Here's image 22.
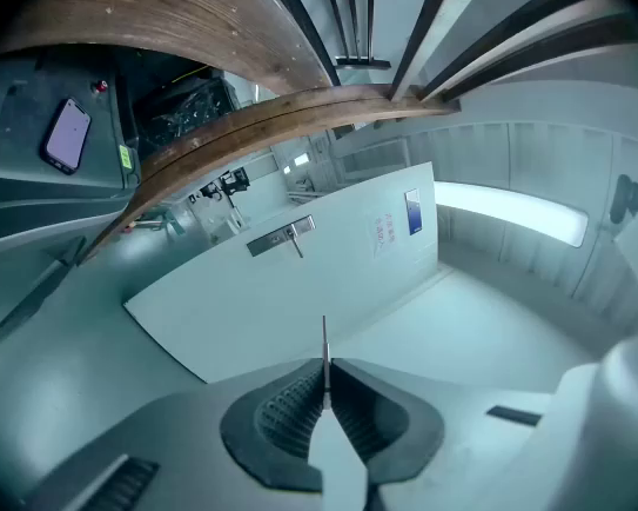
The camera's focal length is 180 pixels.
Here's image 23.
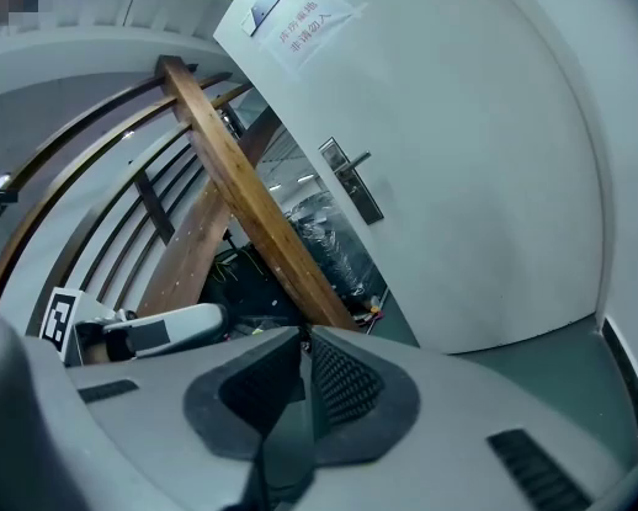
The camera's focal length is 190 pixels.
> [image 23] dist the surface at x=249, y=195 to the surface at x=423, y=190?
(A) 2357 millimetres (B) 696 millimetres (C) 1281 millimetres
B
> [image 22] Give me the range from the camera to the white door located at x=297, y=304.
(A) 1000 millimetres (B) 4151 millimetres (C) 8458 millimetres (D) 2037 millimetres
A
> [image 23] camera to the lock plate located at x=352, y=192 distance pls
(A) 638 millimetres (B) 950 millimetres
A
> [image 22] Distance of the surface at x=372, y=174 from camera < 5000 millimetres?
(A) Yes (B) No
A
